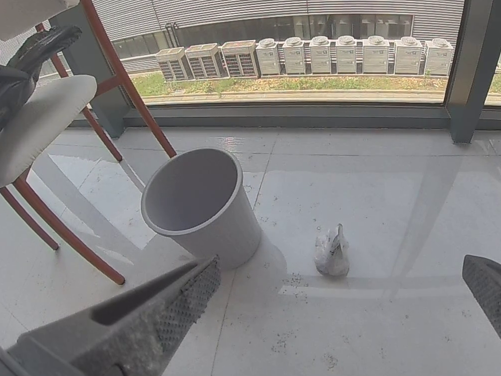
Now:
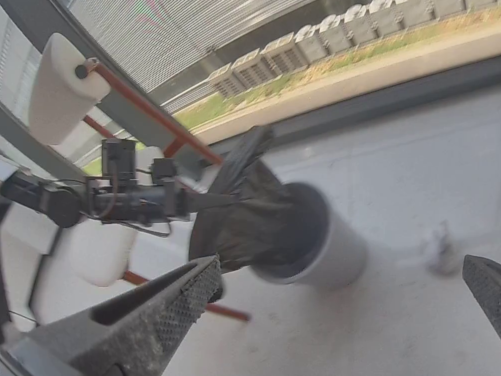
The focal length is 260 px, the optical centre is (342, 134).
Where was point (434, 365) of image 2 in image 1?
[305, 365]
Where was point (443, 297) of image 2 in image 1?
[324, 298]
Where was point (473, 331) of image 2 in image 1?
[351, 337]
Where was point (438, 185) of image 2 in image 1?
[346, 197]
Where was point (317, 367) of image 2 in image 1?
[185, 347]
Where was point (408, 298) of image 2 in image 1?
[292, 293]
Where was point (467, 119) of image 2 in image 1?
[387, 149]
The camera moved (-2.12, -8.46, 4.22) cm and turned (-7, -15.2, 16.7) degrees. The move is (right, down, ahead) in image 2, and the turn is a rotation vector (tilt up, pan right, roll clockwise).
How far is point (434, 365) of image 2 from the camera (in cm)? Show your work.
In image 1: (305, 365)
Lens distortion: too large to triangulate
Estimated depth ≈ 41.4 cm
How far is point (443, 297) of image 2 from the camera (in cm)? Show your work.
In image 1: (324, 298)
Lens distortion: too large to triangulate
Estimated depth ≈ 49.9 cm
